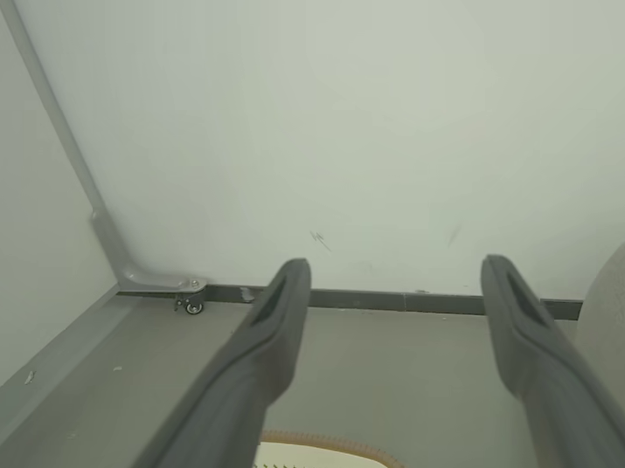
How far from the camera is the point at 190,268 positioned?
3.465 ft

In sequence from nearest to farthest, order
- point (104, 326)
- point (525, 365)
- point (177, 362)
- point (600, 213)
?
point (525, 365)
point (600, 213)
point (177, 362)
point (104, 326)

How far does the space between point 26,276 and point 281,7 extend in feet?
2.212

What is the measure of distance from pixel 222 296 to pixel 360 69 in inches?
24.34

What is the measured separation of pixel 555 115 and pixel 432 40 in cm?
21.6

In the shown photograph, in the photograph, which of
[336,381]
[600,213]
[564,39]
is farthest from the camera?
[336,381]

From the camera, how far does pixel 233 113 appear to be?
827 millimetres

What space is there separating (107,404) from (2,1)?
2.486 feet

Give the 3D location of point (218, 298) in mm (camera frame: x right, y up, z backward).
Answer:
(-226, -156, -1070)

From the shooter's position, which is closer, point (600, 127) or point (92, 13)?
point (600, 127)

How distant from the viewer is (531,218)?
713 mm

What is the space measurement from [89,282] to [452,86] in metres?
0.848

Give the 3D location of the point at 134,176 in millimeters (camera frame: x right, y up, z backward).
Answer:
(-370, 117, -979)

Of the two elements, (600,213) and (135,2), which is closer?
(600,213)

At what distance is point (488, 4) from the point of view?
596mm

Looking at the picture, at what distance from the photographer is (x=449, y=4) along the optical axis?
61.4cm

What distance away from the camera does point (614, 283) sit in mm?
415

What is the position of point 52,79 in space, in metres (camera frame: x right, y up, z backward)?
(-0.497, 0.296, -0.930)

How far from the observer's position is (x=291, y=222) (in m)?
0.897

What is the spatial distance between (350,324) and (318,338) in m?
0.076

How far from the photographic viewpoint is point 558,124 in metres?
0.630

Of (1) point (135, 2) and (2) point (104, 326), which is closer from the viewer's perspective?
(1) point (135, 2)

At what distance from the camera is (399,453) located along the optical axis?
0.621 meters
